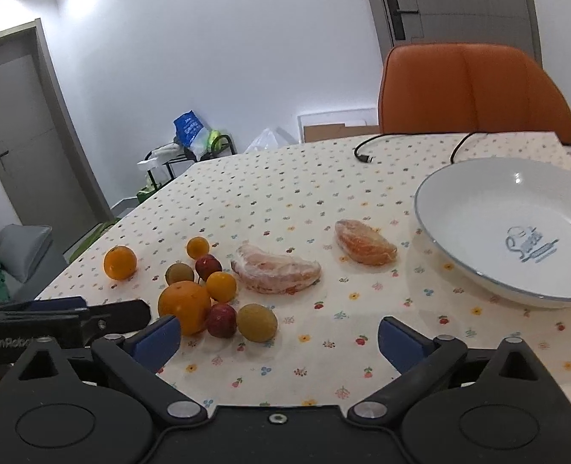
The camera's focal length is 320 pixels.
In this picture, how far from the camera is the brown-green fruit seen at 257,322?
Its depth is about 20.1 cm.
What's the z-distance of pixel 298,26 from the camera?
It's 144.6 cm away.
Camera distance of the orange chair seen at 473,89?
55.4 cm, roughly.
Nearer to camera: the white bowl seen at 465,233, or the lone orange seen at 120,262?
That would be the white bowl.
